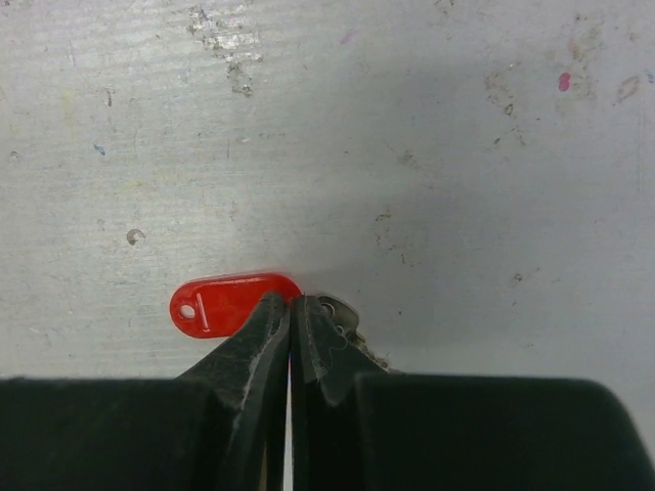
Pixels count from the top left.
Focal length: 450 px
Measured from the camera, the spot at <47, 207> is 14.5 centimeters away.
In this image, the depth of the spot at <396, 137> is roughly 14.5 centimeters.
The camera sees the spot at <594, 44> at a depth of 13.9 centimeters.
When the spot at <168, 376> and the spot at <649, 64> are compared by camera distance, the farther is the spot at <168, 376>.
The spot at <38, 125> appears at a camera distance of 13.6 centimeters.
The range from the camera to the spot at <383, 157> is 14.7 centimeters.
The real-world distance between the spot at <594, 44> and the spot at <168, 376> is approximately 18.5 centimeters.
